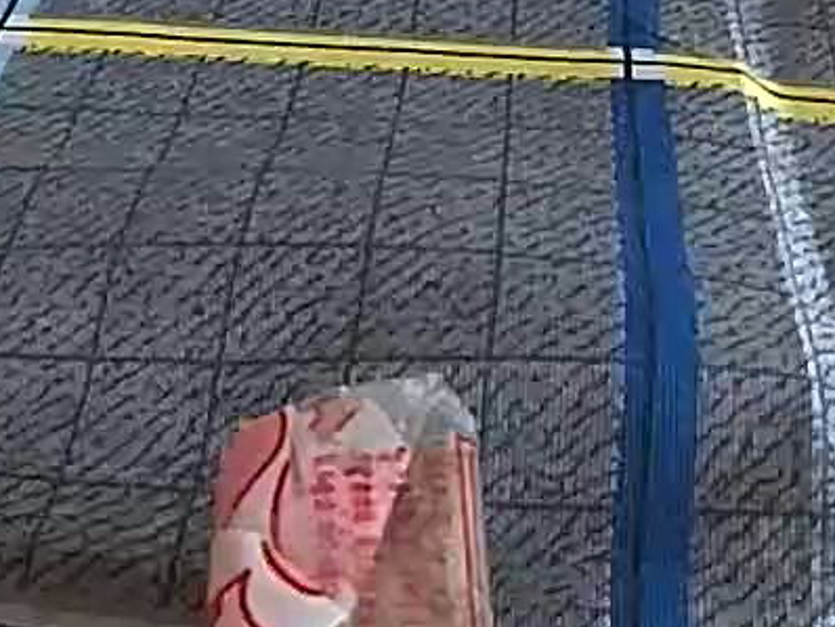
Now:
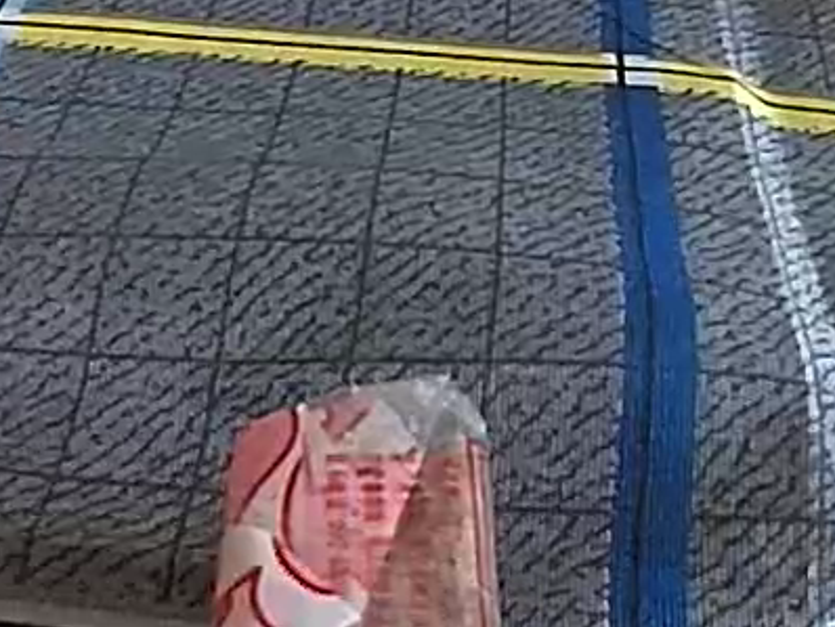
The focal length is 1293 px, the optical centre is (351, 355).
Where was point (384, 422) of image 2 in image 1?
[373, 422]
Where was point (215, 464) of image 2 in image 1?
[214, 465]
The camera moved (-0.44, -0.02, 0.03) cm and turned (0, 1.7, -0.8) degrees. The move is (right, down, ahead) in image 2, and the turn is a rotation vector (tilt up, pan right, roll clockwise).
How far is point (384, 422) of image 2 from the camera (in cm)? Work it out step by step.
Match in image 1: (373, 422)
Lens distortion: small
Without the rotation = (373, 422) rotated by (0, -1.7, 0.8) degrees = (334, 422)
Parallax in x = 334 - 384 = -50 px
Pixels from centre = 334 - 351 = -17 px
Depth = (focal length · move right - pixels from centre · move ahead) / parallax = (1293 · (-0.44) - (-17) · 0.03) / (-50) = (-568.92 - (-0.51)) / (-50) = -568.41 / (-50) = 11.4 cm
